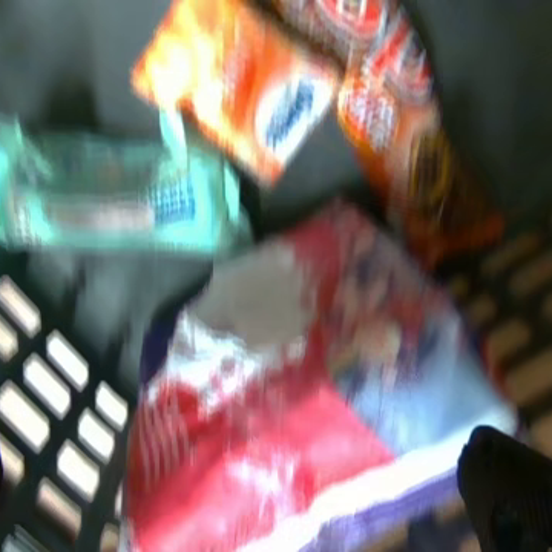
How far ahead of your fingertips is the green packet seen at 80,190, counting only the way the gripper faces?

About 0.13 m.

What is the distance between the camera and the orange packet seen at 220,69?

About 0.21 m.

What left-right shift would put the TCP in line with the green packet seen at 80,190?

0.06 m to the left.

What horizontal-and-vertical displacement aligns the gripper with the orange packet seen at 220,69?

0.00 m to the left; 0.06 m up.

